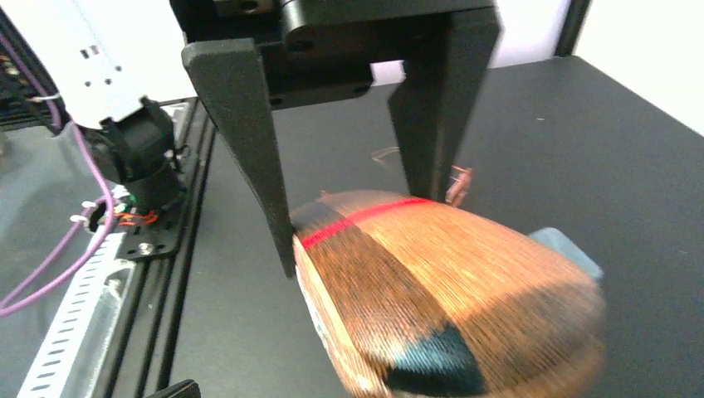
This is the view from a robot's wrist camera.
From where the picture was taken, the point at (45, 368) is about 0.338 m away.
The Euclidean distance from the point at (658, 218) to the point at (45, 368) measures 0.659 m.
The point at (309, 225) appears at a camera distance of 0.131 m.
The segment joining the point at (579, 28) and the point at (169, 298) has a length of 0.855 m.
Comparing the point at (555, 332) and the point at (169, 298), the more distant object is the point at (169, 298).
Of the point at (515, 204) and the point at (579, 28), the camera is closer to the point at (515, 204).
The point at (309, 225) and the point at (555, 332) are 0.085 m apart.
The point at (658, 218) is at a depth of 0.404 m.
